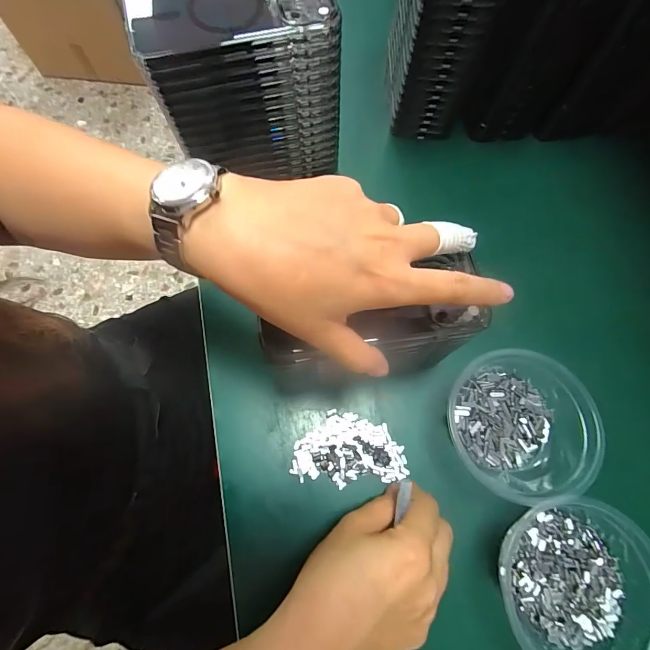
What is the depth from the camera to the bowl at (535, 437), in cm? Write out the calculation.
Edges: (448, 428), (603, 428)
True size across the view ≈ 12.4 cm
Size in the image = 603 - 448 = 155 px
Focal length ≈ 360 px
Distance from the camera = focal length · true size / size in the image = 360 · 12.4 / 155 = 28.8 cm
